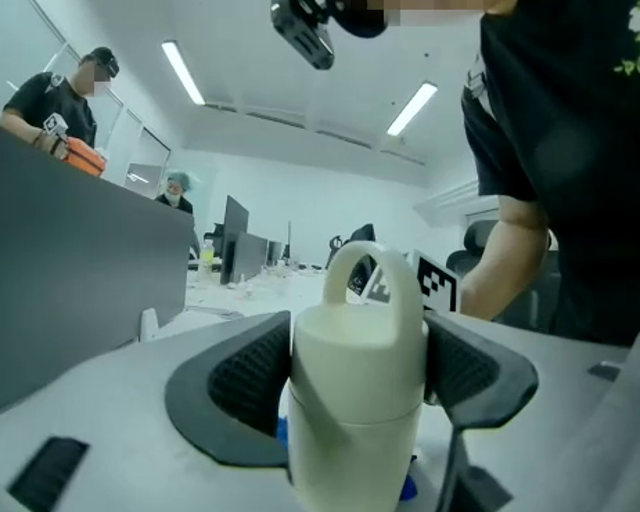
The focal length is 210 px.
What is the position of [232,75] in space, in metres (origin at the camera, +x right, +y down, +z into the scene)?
(-1.460, -2.633, 2.385)

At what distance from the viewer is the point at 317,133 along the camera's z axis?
11.655ft

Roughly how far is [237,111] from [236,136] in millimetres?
517

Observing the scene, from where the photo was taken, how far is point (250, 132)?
335.1 cm

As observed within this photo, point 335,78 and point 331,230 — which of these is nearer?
point 335,78

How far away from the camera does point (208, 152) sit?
3236 millimetres

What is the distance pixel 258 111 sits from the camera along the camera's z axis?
324.8 cm

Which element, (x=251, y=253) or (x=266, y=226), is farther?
(x=266, y=226)

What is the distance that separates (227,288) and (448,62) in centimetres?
307.1

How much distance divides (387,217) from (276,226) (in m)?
2.028

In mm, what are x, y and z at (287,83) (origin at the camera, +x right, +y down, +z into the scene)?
(-587, -2548, 2508)

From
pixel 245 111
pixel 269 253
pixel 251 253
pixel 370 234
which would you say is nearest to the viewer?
pixel 251 253

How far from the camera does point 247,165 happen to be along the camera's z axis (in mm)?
3359

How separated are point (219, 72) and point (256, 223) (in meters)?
2.489

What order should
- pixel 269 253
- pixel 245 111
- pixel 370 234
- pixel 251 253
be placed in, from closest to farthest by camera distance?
1. pixel 251 253
2. pixel 370 234
3. pixel 269 253
4. pixel 245 111

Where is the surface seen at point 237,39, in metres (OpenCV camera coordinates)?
(-1.186, -2.628, 1.741)

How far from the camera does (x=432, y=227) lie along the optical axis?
12.391 feet

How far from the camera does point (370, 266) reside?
1266mm

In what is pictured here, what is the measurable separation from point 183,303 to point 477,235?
100.9 centimetres

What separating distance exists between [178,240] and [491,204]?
350.8cm

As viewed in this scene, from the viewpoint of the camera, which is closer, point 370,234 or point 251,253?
point 251,253

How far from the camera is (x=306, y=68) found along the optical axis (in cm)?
216.1

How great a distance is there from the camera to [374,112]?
2.813 metres
